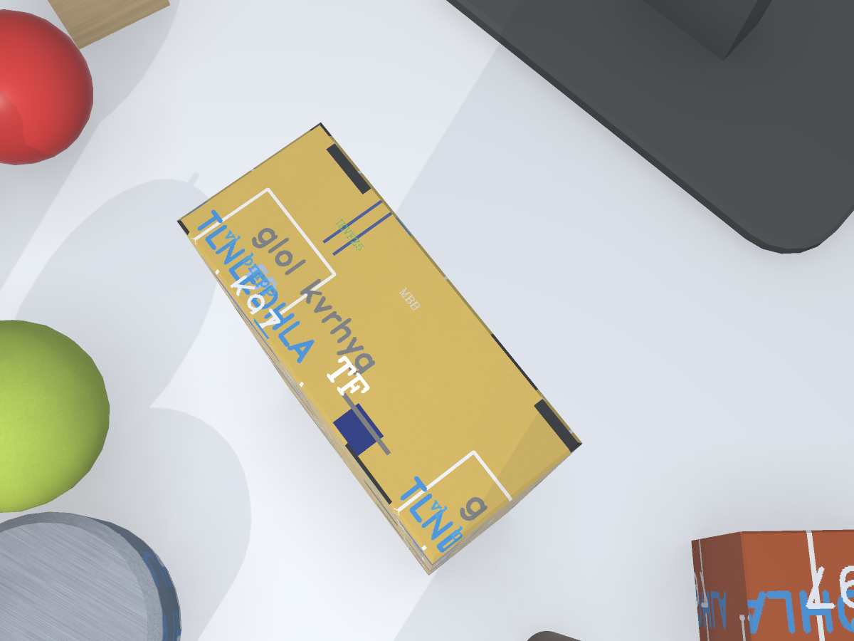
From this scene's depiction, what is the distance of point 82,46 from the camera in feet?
1.412

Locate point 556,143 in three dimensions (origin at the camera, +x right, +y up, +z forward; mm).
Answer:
(56, 77, 419)

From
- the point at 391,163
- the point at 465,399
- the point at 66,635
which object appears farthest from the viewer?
the point at 391,163

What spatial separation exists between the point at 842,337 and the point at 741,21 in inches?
5.31

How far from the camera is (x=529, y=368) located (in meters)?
0.393

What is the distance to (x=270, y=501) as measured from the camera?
0.378 meters

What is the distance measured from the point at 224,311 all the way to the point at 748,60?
24.8cm

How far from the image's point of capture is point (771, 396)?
1.279ft

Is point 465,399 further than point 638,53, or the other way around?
point 638,53

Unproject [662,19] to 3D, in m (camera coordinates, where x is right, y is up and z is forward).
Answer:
(0.103, 0.132, 0.424)

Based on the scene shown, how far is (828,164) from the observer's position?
40.6cm

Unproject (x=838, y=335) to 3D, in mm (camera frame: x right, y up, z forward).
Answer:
(169, -6, 397)

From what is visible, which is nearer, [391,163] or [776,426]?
[776,426]

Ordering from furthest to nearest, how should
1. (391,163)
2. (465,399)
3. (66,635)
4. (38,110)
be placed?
(391,163)
(38,110)
(66,635)
(465,399)

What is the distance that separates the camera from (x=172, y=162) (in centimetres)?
41.6

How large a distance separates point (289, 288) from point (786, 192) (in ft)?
0.877

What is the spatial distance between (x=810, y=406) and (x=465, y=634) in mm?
164

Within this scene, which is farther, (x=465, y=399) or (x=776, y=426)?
(x=776, y=426)

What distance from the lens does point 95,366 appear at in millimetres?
361

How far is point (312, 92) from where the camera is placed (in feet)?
1.396

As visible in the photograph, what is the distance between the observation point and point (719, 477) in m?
0.381

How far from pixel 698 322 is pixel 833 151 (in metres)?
0.094
